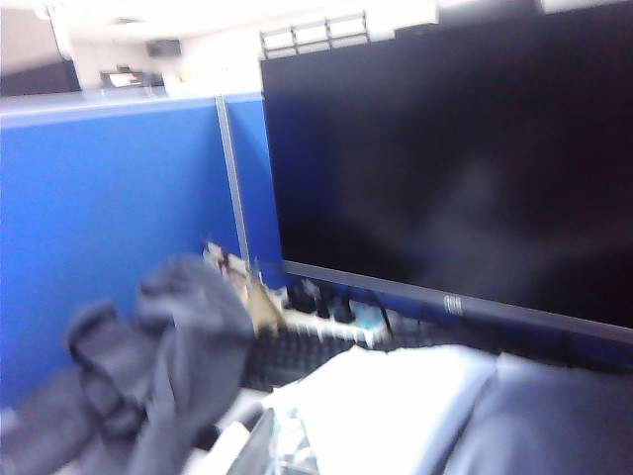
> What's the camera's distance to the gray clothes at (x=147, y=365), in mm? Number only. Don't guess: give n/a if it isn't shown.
613
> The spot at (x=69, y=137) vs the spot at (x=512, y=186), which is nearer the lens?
spot at (x=512, y=186)
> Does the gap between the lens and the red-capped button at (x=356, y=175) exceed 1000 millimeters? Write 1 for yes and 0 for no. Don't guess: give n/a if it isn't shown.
n/a
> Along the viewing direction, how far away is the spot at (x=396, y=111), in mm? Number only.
567
